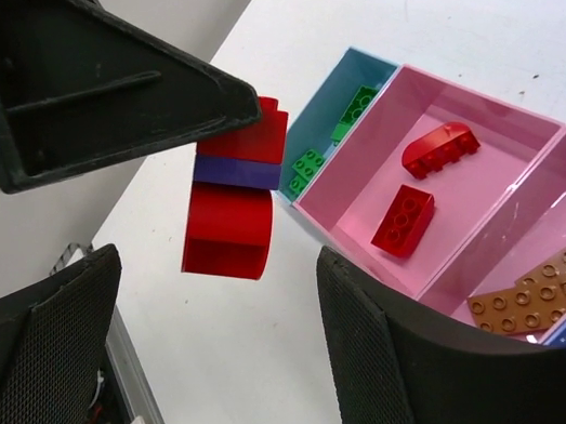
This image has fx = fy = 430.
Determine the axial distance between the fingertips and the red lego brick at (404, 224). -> 0.157 m
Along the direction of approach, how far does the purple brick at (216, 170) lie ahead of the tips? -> 0.027 m
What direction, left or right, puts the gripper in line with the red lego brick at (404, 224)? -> right
